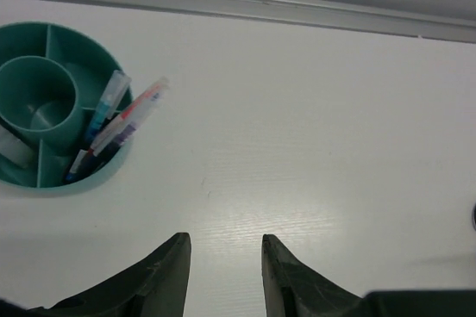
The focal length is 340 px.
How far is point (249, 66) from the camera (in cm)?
44.3
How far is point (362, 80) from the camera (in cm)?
48.8
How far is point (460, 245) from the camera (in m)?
0.511
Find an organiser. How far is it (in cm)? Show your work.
Pixel: (33, 77)
Edge pixels: (45, 23), (45, 190)
Apparent size = 190 - 23 = 167 px
True size: about 14.9 cm
Distance from the camera = focal length * true size / apparent size = 340 * 14.9 / 167 = 30.3 cm
